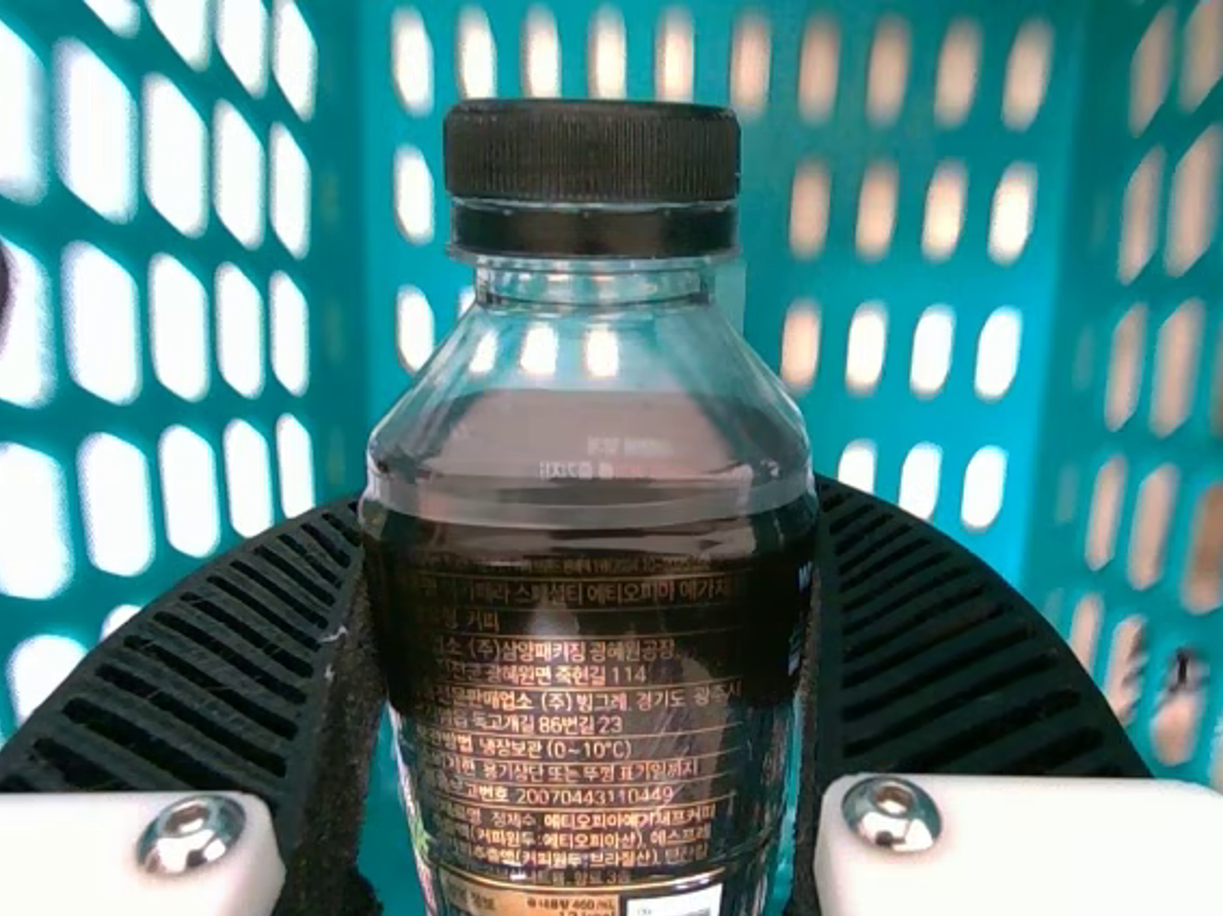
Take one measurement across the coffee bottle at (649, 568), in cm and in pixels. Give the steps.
Real size ≈ 5.7 cm
Opposite edges: (370, 568), (815, 568)
Size in pixels = 815 - 370 = 445 px
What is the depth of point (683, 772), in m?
0.106
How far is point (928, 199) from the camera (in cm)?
22.8
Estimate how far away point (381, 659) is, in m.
0.111
